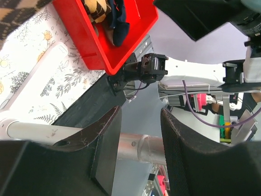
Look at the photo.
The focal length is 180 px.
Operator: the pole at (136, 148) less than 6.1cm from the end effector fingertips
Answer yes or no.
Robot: yes
